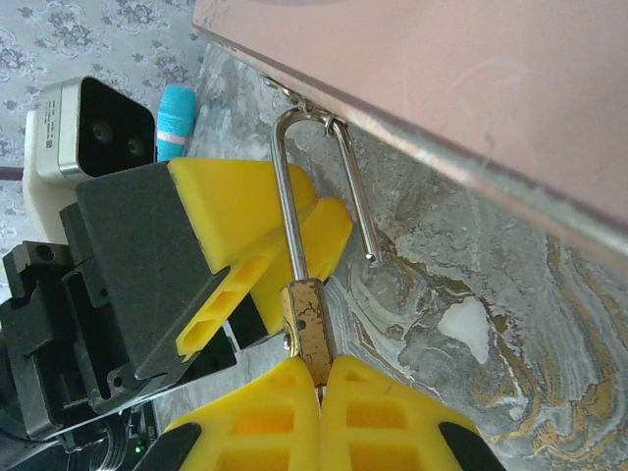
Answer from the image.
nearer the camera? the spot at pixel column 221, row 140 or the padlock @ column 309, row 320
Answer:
That would be the padlock @ column 309, row 320.
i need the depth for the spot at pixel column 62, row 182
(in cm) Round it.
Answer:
I'd estimate 14 cm.
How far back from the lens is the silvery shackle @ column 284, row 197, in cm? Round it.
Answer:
Maybe 11 cm.
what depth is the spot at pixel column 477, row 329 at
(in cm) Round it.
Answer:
I'd estimate 13 cm.
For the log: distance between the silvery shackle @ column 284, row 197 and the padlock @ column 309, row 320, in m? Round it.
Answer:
Around 0.03 m, point to point.
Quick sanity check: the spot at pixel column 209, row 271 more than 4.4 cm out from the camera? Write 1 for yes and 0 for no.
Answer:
1
